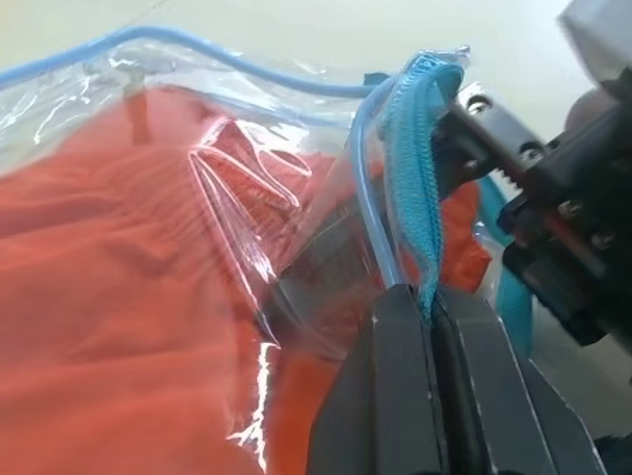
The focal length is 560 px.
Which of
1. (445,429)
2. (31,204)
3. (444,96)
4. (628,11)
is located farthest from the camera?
(31,204)

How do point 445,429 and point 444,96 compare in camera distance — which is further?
point 444,96

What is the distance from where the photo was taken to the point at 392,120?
0.108 meters

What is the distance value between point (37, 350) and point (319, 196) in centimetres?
8.6

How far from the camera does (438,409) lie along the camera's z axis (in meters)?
0.062

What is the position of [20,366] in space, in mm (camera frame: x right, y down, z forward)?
(-78, 34, 150)

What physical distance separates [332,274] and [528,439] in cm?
7.3

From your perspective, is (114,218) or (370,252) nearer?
(370,252)

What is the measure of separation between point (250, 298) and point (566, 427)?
0.091m

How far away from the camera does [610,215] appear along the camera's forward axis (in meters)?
0.116

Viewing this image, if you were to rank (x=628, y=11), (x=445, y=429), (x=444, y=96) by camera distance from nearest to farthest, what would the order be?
(x=445, y=429) → (x=628, y=11) → (x=444, y=96)

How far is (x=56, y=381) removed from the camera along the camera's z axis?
5.78 inches

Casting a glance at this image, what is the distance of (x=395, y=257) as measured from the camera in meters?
0.097

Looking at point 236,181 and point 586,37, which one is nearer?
point 586,37

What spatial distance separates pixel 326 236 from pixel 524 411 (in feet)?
0.238

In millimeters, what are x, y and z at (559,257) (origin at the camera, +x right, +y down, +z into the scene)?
(61, 5, 135)

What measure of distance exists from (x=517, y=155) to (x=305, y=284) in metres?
0.061

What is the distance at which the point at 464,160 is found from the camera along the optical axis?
14.6 centimetres

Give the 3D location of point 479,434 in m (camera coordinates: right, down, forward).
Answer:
(0.018, 0.022, 0.058)

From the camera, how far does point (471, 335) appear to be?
0.071m

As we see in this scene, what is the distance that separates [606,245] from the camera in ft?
0.391

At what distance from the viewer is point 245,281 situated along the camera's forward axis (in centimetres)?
14.2
